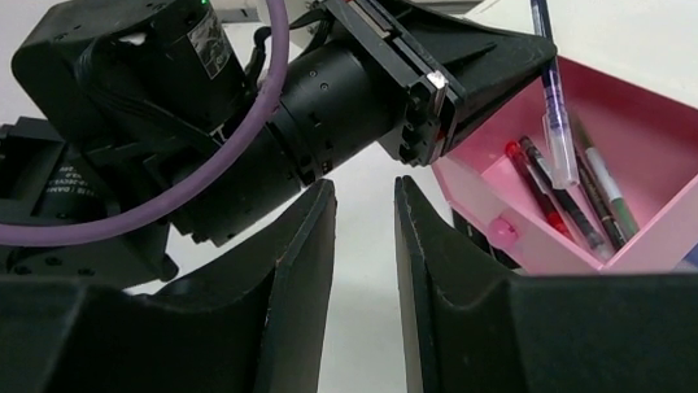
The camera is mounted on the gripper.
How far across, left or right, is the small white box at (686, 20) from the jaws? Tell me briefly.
Should be 20.9 centimeters to the right.

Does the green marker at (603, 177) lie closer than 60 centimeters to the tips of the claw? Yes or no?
Yes

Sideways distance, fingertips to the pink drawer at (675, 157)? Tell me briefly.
It's 19.5 centimeters to the right.

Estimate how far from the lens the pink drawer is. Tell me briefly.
Roughly 33.0 centimeters from the viewpoint.

